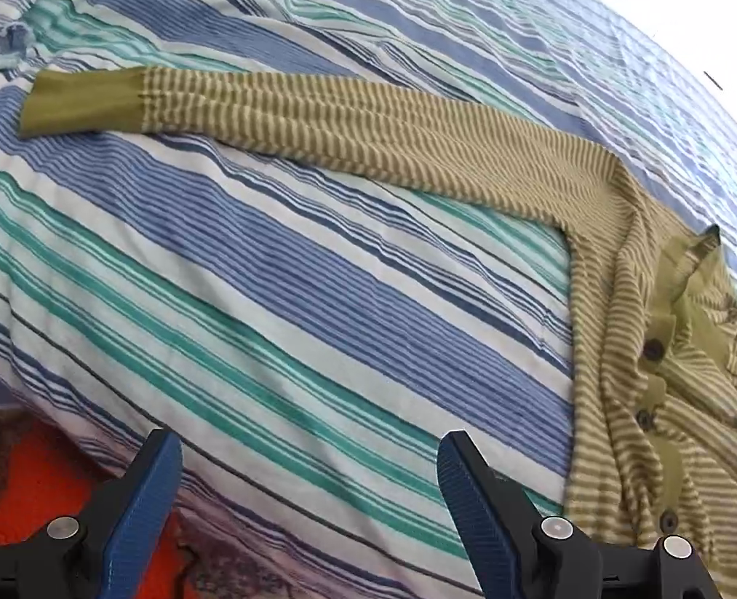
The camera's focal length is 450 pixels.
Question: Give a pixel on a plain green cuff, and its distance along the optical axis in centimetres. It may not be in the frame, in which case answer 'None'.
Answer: (80, 105), 22.6 cm

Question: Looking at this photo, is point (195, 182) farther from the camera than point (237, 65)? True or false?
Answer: false

